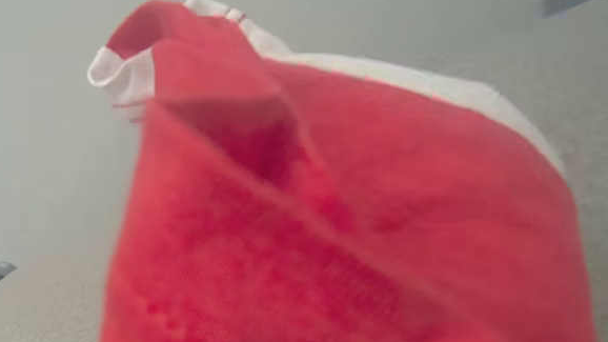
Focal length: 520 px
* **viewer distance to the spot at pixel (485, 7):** 57 centimeters.
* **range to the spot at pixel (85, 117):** 67 centimeters.
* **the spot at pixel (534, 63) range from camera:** 27 centimeters.
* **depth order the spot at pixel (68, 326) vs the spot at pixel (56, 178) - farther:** The spot at pixel (56, 178).
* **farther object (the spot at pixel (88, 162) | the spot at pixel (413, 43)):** The spot at pixel (88, 162).
